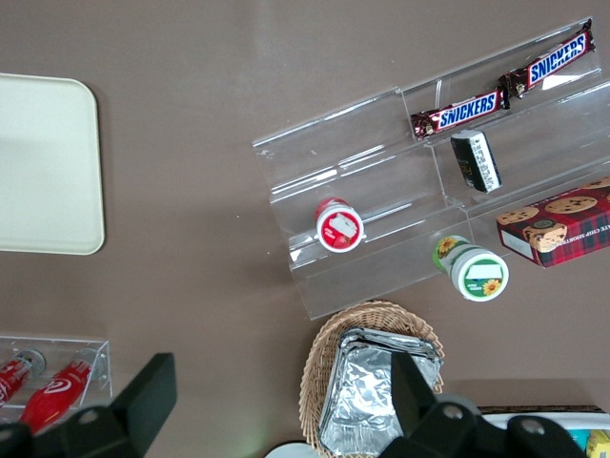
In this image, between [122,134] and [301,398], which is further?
[301,398]

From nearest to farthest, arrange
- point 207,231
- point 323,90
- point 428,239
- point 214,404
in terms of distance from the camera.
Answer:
point 428,239 < point 323,90 < point 207,231 < point 214,404

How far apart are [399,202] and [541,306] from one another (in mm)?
306

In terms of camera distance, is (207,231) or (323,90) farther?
(207,231)

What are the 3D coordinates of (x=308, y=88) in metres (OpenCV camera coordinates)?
(-0.004, -0.199, 0.547)

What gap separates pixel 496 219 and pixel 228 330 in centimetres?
44.6

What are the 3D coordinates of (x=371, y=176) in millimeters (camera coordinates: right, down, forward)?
(93, -75, 580)

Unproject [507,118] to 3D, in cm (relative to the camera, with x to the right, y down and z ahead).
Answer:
(28.8, -15.7, 55.7)

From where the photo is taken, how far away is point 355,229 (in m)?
0.411

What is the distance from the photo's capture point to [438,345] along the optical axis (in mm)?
599

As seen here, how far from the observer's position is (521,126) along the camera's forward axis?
22.22 inches

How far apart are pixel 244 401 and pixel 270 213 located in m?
0.344

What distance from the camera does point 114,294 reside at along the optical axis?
62.3cm

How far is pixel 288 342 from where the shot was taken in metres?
0.648

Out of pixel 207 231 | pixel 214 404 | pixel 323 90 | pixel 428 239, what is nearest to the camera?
pixel 428 239

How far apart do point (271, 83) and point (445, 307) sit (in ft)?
1.487

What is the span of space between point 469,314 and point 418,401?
1.932 feet

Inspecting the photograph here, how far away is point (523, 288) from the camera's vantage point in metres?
0.632

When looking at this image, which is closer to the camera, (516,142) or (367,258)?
(367,258)

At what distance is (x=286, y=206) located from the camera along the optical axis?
585mm

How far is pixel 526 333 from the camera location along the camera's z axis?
65.1 centimetres

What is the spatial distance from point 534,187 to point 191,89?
0.528 m

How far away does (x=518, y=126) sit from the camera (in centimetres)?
56.4
